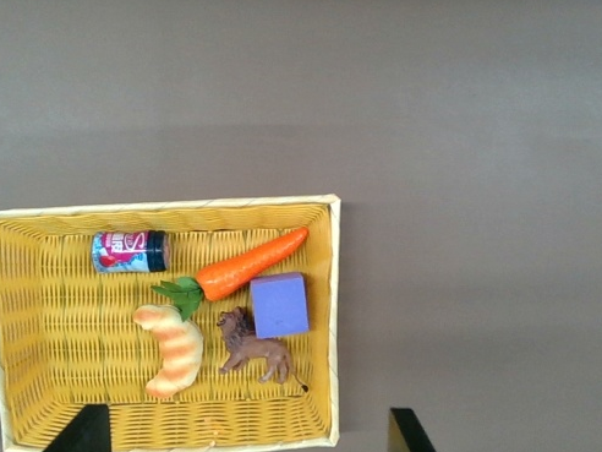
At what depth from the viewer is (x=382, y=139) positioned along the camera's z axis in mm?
579

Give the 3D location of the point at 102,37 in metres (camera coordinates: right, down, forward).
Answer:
(-0.230, -0.217, 0.545)

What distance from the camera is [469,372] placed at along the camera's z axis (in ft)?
2.00

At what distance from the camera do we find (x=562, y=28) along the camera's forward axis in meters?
0.58

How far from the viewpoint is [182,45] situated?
55.2 cm

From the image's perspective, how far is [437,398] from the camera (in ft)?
2.00

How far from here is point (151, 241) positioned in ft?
1.72

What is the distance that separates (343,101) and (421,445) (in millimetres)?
495

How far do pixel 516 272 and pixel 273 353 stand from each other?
1.061 feet

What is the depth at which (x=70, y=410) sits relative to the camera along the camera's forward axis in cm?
57.1

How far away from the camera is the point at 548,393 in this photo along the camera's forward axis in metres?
0.62

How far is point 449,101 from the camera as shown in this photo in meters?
0.58

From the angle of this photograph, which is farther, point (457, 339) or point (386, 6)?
point (457, 339)

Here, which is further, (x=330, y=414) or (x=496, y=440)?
(x=496, y=440)

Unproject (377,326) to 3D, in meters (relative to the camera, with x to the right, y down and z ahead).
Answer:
(0.096, 0.127, 0.597)

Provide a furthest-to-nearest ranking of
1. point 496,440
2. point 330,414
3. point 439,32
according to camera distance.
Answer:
point 496,440 → point 439,32 → point 330,414

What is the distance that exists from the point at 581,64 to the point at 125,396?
0.70 m

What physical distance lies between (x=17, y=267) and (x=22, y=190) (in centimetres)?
9.3

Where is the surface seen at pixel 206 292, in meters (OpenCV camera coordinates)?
(-0.109, 0.076, 0.540)

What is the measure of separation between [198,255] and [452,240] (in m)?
0.31

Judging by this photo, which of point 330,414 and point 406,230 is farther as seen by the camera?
point 406,230

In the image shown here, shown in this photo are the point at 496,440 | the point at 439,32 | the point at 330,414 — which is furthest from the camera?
the point at 496,440

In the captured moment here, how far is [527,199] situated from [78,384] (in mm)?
608
